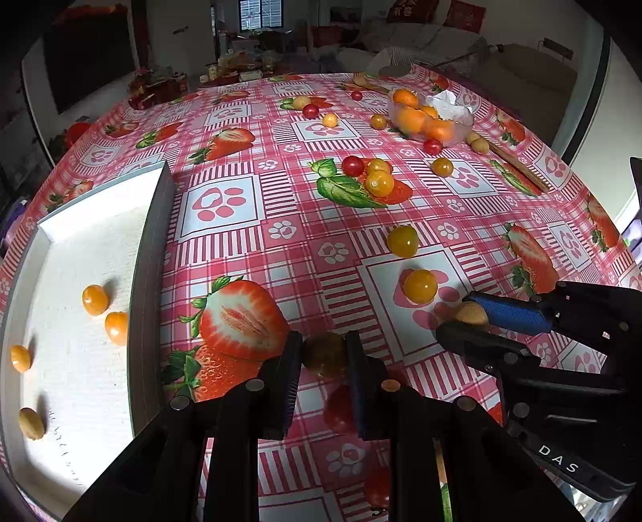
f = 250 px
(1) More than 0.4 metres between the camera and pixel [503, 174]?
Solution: Nope.
